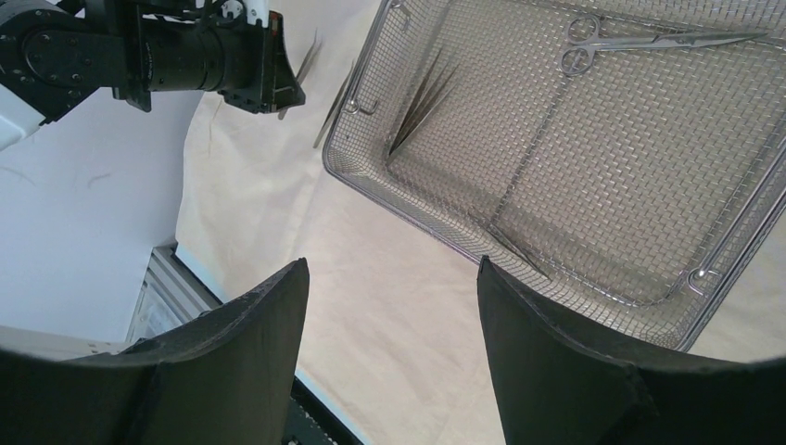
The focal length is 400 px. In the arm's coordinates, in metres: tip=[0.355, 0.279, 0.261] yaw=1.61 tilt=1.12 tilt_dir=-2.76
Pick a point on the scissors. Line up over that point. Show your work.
Scissors: at (576, 57)
Going straight down, the gripper lands at: (552, 269)
Gap right in the image ≈ 0.031 m
Gap up in the image ≈ 0.184 m
Image right, in the arm's axes = (cos(yaw), sin(yaw)) = (cos(1.61), sin(1.61)) = (-0.039, 0.999)
Image up, in the arm's axes = (-sin(yaw), cos(yaw)) = (-0.999, -0.039)
Move = gap right × image right + gap up × image up = 0.031 × (-0.039, 0.999) + 0.184 × (-0.999, -0.039) = (-0.185, 0.024) m
New position = tip + move = (0.355, 0.279) + (-0.185, 0.024) = (0.170, 0.303) m
Distance to move = √((-0.185)² + 0.024²) = 0.187 m
Lined up already (within 0.02 m)? 0.187 ≥ 0.02, so no
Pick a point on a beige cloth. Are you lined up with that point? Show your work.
Beige cloth: at (391, 349)
Going straight down, the gripper lands at: (552, 269)
Gap right in the image ≈ -0.172 m
Gap up in the image ≈ -0.086 m
Image right, in the arm's axes = (cos(yaw), sin(yaw)) = (cos(1.61), sin(1.61)) = (-0.039, 0.999)
Image up, in the arm's axes = (-sin(yaw), cos(yaw)) = (-0.999, -0.039)
Move = gap right × image right + gap up × image up = -0.172 × (-0.039, 0.999) + (-0.086) × (-0.999, -0.039) = (0.093, -0.168) m
New position = tip + move = (0.355, 0.279) + (0.093, -0.168) = (0.448, 0.111) m
Distance to move = √(0.093² + (-0.168)²) = 0.192 m
Lined up (within 0.02 m)? 0.192 ≥ 0.02, so no
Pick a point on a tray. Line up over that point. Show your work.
Tray: at (614, 164)
Going straight down, the gripper lands at: (552, 269)
Gap right in the image ≈ 0.054 m
Gap up in the image ≈ 0.085 m
Image right, in the arm's axes = (cos(yaw), sin(yaw)) = (cos(1.61), sin(1.61)) = (-0.039, 0.999)
Image up, in the arm's axes = (-sin(yaw), cos(yaw)) = (-0.999, -0.039)
Move = gap right × image right + gap up × image up = 0.054 × (-0.039, 0.999) + 0.085 × (-0.999, -0.039) = (-0.087, 0.051) m
New position = tip + move = (0.355, 0.279) + (-0.087, 0.051) = (0.268, 0.330) m
Distance to move = √((-0.087)² + 0.051²) = 0.101 m
Lined up already (within 0.02 m)? 0.101 ≥ 0.02, so no
